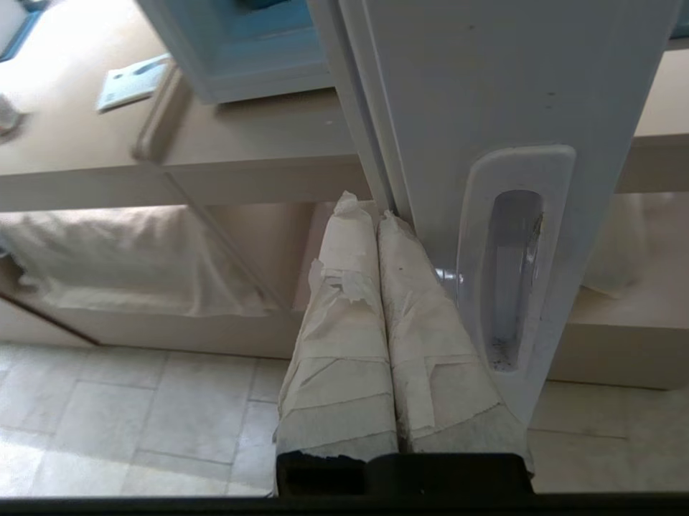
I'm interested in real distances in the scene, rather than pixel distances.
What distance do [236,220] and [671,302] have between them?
784 mm

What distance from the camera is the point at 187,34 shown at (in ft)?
1.746

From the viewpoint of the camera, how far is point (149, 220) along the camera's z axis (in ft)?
3.288

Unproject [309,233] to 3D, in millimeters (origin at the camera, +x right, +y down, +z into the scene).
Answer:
(-83, -58, 1107)

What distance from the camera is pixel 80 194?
0.703 metres

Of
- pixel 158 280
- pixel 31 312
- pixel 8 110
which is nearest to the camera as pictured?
pixel 8 110

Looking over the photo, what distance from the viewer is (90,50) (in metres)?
0.804

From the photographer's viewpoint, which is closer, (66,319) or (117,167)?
(117,167)

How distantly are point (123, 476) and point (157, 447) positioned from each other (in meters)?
0.127

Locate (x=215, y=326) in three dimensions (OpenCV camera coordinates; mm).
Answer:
(-335, 177, 1202)

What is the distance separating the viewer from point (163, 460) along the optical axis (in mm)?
1354

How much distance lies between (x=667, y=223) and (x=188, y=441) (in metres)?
1.325

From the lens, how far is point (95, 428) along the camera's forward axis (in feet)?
4.784

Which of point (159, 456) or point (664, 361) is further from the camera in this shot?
point (159, 456)

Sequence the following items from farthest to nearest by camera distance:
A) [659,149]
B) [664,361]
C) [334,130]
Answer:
1. [664,361]
2. [334,130]
3. [659,149]

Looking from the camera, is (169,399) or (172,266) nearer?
(172,266)

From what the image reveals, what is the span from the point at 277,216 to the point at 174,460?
34.03 inches

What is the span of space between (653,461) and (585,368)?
27.2 centimetres

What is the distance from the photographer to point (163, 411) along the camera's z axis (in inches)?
56.14

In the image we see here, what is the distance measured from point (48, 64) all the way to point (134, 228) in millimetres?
356

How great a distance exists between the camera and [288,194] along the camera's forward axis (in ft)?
2.048

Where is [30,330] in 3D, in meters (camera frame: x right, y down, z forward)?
(-1.024, 0.235, 1.485)

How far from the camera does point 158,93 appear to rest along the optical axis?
0.628m
